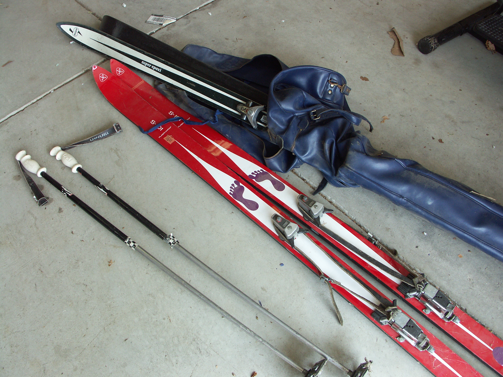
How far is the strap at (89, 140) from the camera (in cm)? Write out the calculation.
Edge pixels: (63, 150), (120, 126)
Actual span ≈ 19.4 cm
Span in pixels = sqrt((120 - 63)^2 + (150 - 126)^2) = 62 px
Focal length ≈ 410 px
Depth = focal length * actual span / span in pixels = 410 * 19.4 / 62 = 128.3 cm
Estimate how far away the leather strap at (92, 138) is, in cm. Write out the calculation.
Edge pixels: (63, 150), (120, 126)
Actual span ≈ 19.6 cm
Span in pixels = sqrt((120 - 63)^2 + (150 - 126)^2) = 62 px
Depth = focal length * actual span / span in pixels = 410 * 19.6 / 62 = 129.6 cm
